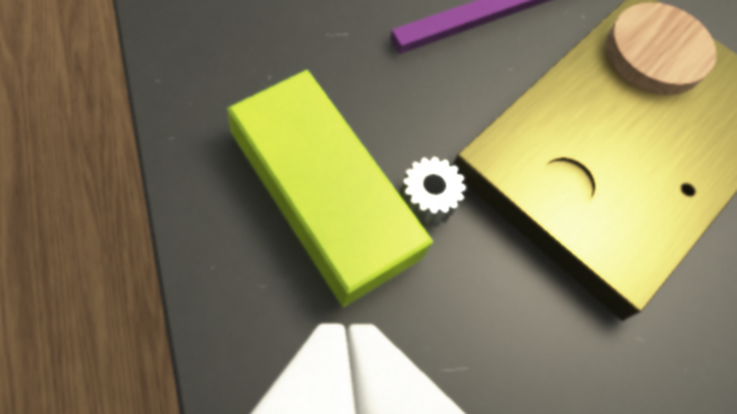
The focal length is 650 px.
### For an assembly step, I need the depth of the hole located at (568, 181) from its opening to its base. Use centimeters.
about 0.4 cm

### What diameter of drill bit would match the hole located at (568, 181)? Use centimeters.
about 2.2 cm

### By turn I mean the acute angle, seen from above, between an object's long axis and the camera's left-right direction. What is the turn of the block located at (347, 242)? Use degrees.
about 56 degrees

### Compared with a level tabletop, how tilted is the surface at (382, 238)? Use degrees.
about 0 degrees

